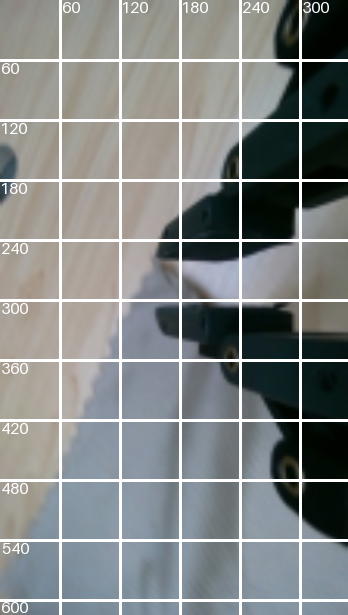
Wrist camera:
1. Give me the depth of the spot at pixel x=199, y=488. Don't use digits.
sixteen centimetres
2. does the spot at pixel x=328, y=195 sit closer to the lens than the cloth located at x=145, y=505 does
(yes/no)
yes
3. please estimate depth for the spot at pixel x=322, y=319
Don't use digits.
thirteen centimetres
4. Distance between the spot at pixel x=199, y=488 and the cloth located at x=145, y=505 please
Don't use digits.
four centimetres
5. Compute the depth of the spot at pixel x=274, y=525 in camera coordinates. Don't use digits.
fourteen centimetres
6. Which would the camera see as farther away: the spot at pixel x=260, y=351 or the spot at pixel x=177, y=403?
the spot at pixel x=177, y=403
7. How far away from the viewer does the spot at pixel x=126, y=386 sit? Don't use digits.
eighteen centimetres
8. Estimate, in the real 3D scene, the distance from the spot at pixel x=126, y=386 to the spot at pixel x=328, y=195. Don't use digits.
fourteen centimetres
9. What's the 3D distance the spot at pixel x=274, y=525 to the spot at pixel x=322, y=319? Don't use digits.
nine centimetres
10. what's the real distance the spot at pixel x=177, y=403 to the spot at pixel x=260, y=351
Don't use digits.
eleven centimetres
